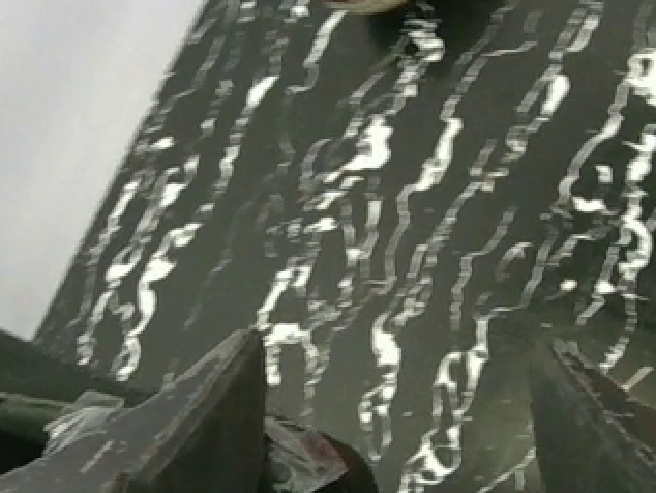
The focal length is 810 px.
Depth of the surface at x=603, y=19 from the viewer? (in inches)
19.0 inches
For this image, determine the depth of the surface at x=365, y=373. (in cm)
51.0 centimeters
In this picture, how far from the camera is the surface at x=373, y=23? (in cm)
58.9 centimeters
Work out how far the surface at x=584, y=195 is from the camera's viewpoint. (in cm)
45.9 centimeters
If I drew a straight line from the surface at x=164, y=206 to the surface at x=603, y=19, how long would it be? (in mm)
362 millimeters
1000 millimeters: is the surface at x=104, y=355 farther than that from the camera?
no
